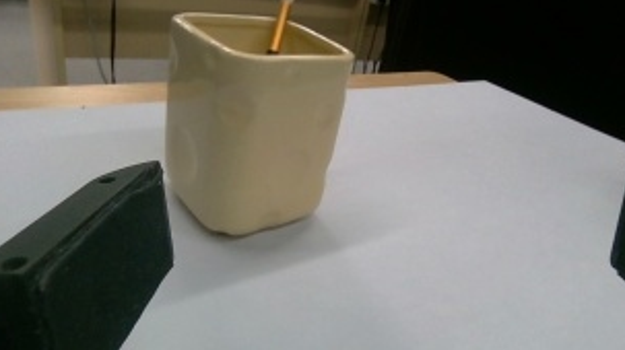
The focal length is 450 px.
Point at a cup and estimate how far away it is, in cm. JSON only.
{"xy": [254, 120], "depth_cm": 22.1}
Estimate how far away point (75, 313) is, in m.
0.06
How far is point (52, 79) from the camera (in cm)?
149.3
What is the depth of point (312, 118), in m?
0.24
